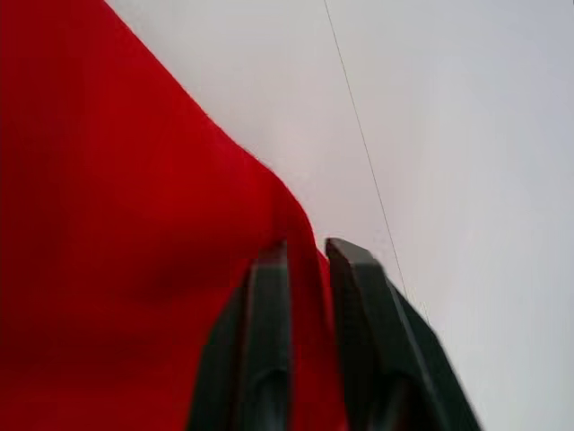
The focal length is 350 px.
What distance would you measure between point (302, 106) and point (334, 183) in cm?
3.3

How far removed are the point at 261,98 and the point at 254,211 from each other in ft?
0.139

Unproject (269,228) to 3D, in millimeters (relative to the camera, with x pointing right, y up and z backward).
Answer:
(-5, -4, -103)

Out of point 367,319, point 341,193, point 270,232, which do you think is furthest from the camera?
point 341,193

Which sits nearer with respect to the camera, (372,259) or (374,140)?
(372,259)

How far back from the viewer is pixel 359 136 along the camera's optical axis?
0.153 m

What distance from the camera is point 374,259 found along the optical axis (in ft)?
0.253

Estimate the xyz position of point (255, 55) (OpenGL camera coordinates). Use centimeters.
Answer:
(-1.1, 5.5, -12.1)

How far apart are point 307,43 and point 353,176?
2.23 inches

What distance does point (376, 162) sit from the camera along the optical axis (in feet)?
0.520

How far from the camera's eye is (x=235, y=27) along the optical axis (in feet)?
0.385

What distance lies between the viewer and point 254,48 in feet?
0.399

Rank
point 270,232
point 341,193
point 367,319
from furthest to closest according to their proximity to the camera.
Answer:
point 341,193 > point 270,232 > point 367,319

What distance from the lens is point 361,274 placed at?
7.1 centimetres

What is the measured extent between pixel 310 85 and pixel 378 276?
0.093m

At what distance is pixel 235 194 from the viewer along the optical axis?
10.2 centimetres

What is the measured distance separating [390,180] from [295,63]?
0.068 meters

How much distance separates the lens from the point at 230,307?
0.224 ft

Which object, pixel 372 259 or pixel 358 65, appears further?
pixel 358 65

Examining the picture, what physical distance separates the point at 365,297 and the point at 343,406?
0.104ft

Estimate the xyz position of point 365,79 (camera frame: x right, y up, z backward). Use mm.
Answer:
(36, 61, -158)

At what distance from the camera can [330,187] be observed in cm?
13.8
